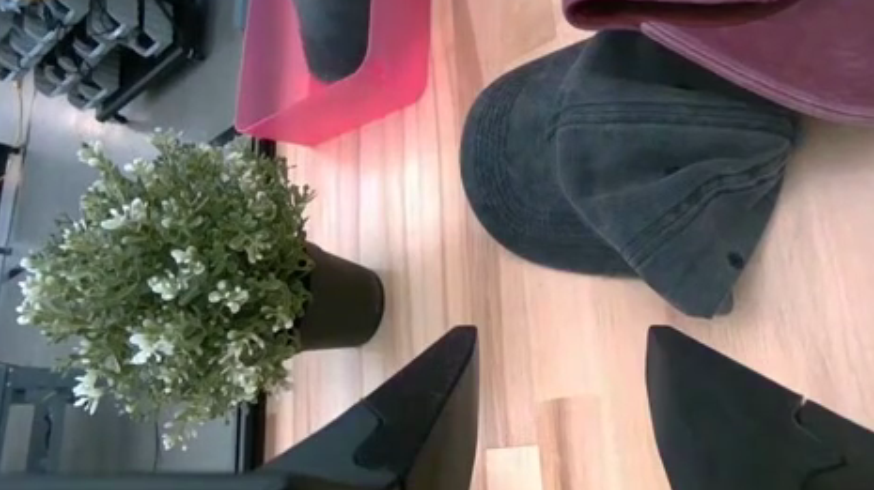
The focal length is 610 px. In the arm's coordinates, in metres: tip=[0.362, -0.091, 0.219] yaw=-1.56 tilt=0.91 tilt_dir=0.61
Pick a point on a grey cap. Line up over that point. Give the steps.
Grey cap: at (628, 171)
Going straight down, the gripper lands at: (823, 431)
Gap right in the image ≈ -0.058 m
Gap up in the image ≈ 0.128 m
Image right, in the arm's axes = (cos(yaw), sin(yaw)) = (cos(-1.56), sin(-1.56)) = (0.011, -1.000)
Image up, in the arm's axes = (-sin(yaw), cos(yaw)) = (1.000, 0.011)
Move = gap right × image right + gap up × image up = -0.058 × (0.011, -1.000) + 0.128 × (1.000, 0.011) = (0.127, 0.059) m
Target = tip + move = (0.362, -0.091) + (0.127, 0.059) = (0.489, -0.032) m
Distance to move = √(0.127² + 0.059²) = 0.140 m
Lined up before moving (within 0.02 m)? 0.140 ≥ 0.02, so no
